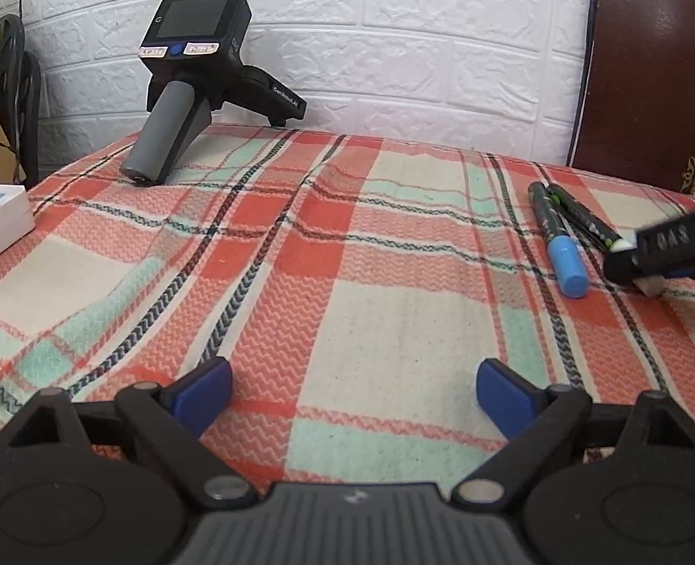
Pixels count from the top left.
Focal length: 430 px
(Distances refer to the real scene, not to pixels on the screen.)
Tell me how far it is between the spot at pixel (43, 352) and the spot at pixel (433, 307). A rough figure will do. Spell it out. eighteen centimetres
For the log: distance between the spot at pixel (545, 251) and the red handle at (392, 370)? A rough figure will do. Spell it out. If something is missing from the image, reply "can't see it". can't see it
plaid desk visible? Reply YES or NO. YES
